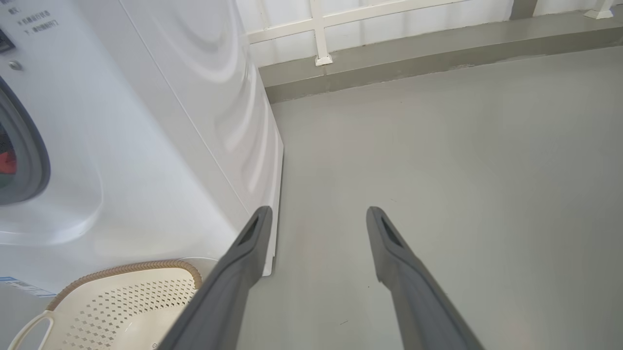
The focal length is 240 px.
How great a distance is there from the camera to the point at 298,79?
1030mm

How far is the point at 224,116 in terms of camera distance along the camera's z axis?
0.376 metres

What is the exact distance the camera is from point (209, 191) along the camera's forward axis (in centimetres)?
30.2

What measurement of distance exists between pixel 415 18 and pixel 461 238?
3.660ft

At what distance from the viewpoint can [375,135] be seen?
78.1 cm

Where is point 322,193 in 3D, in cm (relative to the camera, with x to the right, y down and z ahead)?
(3.1, -0.4, 65.5)

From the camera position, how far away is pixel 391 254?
3.22 inches

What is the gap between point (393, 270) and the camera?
7.9cm

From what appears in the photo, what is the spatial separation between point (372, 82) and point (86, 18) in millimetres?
1020

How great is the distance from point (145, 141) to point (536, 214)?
707mm

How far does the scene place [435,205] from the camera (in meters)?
0.560

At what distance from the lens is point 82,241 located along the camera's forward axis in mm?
365

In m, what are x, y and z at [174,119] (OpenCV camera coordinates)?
(-0.146, -0.081, 0.254)

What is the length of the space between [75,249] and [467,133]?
3.145 ft

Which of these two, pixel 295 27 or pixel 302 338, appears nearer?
pixel 302 338

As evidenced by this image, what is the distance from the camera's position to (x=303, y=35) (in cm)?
110.3

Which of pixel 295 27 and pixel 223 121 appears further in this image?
pixel 295 27

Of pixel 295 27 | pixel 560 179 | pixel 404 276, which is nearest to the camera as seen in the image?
pixel 404 276

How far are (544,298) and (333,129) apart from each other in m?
0.696

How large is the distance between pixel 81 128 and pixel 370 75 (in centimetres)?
101.0

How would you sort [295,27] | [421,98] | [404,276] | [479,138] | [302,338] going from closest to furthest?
1. [404,276]
2. [302,338]
3. [479,138]
4. [421,98]
5. [295,27]

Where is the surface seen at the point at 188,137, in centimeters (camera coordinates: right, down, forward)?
(-14.1, -6.7, 27.4)

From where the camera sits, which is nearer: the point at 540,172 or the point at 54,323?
the point at 54,323
